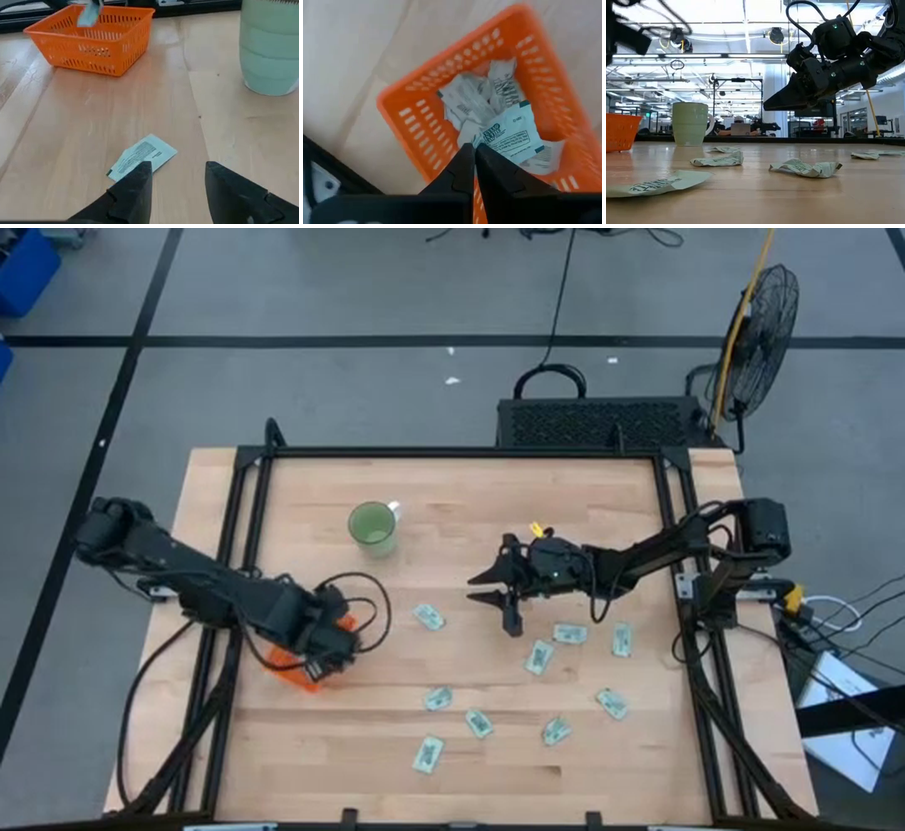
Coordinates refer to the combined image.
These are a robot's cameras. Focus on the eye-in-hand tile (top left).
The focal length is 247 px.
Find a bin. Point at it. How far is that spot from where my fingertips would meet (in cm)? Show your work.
Where the fingertips would meet: at (177, 170), depth ≈ 10.9 cm
Bin: at (92, 40), depth ≈ 29.5 cm
Forward = object depth - fingertip depth = 29.5 - 10.9 = 18.6 cm
Right of the fingertips ≈ -8.5 cm
Down from the fingertips ≈ -12.5 cm
Straight-line distance = sqrt(forward^2 + right^2 + down^2) = sqrt(18.6^2 + (-8.5)^2 + (-12.5)^2) = 24.0 cm
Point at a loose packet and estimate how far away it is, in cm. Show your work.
Position in the image: (143, 155)
Opposite edges: (114, 181), (164, 141)
Apparent size = sqrt((164 - 114)^2 + (181 - 141)^2) = 64 px
True size ≈ 6.0 cm
Distance = focal length * true size / apparent size = 247 * 6.0 / 64 = 23.2 cm
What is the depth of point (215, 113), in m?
0.259
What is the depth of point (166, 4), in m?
0.468
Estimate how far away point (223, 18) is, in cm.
45.4
